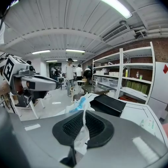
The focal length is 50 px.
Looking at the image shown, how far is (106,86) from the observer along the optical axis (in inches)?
84.27

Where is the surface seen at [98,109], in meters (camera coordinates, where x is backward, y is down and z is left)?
(-0.368, 0.215, -0.122)

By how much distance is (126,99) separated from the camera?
140.0 centimetres

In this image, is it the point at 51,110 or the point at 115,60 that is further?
the point at 115,60

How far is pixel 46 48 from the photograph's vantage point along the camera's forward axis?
2.484 m

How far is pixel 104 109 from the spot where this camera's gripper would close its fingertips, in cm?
31.8

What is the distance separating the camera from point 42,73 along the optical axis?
3.960 m

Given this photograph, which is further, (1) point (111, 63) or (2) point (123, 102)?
(1) point (111, 63)

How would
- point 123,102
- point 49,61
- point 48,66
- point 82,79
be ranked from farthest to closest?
point 48,66
point 49,61
point 82,79
point 123,102

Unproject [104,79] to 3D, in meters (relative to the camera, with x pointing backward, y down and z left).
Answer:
(-2.213, -0.225, -0.944)

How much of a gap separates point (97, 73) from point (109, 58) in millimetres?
1019

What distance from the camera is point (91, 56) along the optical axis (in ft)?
14.588

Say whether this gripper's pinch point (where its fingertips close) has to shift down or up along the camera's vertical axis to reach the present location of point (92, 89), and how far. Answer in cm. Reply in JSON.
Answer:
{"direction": "down", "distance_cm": 9.5}

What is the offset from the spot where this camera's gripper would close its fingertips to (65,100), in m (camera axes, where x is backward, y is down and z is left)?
(-1.834, 0.605, 0.755)

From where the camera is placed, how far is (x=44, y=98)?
6.045 feet

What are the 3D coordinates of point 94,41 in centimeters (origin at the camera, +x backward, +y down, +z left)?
(-224.8, -235.1, -54.5)

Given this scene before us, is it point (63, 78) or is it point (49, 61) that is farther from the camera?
point (49, 61)

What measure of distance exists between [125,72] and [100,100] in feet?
7.134

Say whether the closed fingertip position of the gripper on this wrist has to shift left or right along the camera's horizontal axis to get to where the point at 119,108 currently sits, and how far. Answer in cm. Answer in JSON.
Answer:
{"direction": "right", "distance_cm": 24.6}

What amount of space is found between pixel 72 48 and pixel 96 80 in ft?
10.169

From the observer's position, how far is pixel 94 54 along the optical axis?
3.856m

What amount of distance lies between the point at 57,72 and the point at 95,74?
9.450ft

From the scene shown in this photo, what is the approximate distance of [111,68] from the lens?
8.124ft

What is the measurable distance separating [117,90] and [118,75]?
21.05 inches

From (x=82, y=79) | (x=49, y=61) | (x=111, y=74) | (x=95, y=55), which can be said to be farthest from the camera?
(x=49, y=61)

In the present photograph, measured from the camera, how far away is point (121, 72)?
55.77 inches

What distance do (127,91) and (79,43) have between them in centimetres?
331.2
